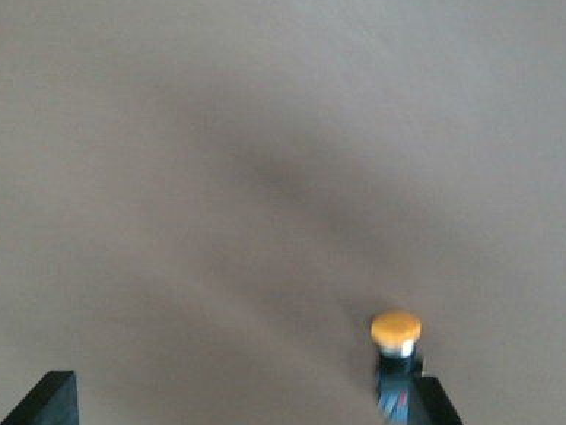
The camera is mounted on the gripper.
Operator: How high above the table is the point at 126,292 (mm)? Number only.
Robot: 0
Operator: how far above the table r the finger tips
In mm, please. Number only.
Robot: 293
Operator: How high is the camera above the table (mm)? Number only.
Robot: 440
